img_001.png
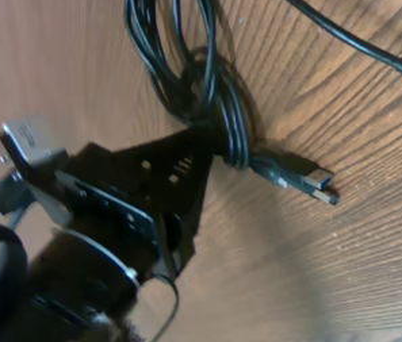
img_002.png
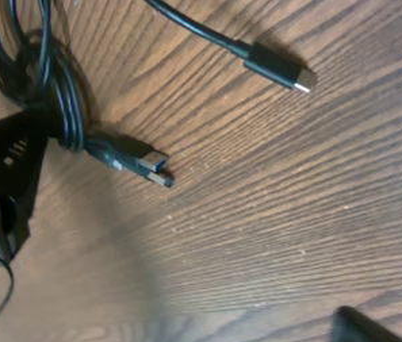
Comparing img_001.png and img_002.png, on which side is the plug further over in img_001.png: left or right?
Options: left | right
right
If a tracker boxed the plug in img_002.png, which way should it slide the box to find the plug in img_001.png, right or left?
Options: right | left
right
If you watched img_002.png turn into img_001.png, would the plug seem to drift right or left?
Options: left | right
right
